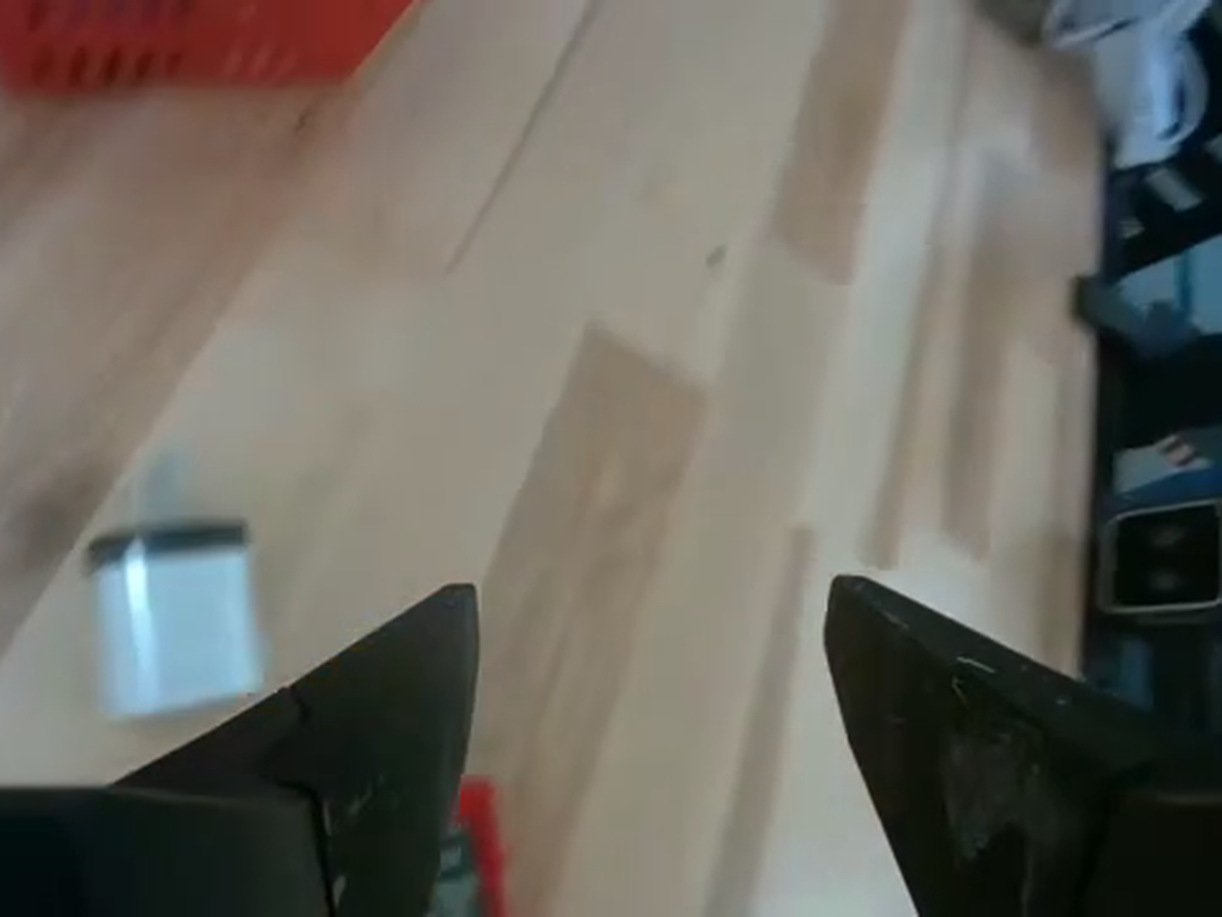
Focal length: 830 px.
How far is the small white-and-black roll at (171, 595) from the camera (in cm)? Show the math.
Real span ~ 3.5 cm
Edges: (163, 524), (186, 711)
Apparent span = sqrt((186 - 163)**2 + (711 - 524)**2) = 188 px
Depth = focal length * real span / apparent span = 830 * 3.5 / 188 = 15.5 cm
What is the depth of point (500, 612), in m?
0.215
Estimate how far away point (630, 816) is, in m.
0.215
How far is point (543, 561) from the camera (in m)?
0.224
